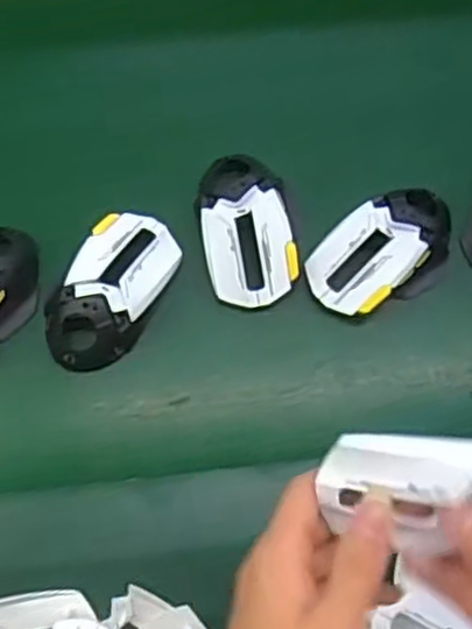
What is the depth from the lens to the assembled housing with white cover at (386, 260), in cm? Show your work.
Edges: (307, 283), (450, 221)
Actual size across the view ≈ 11.4 cm
Size in the image = sqrt((450 - 307)^2 + (283 - 221)^2) = 156 px
Focal length ≈ 830 px
Distance = focal length * actual size / size in the image = 830 * 11.4 / 156 = 60.7 cm
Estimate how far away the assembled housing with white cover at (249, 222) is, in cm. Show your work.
Edges: (230, 155), (263, 307)
Actual size across the view ≈ 11.4 cm
Size in the image = sqrt((263 - 230)^2 + (307 - 155)^2) = 156 px
Distance = focal length * actual size / size in the image = 830 * 11.4 / 156 = 60.7 cm
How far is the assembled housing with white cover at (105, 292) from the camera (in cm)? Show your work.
Edges: (153, 217), (62, 367)
Actual size across the view ≈ 12.6 cm
Size in the image = sqrt((153 - 62)^2 + (367 - 217)^2) = 175 px
Distance = focal length * actual size / size in the image = 830 * 12.6 / 175 = 59.8 cm
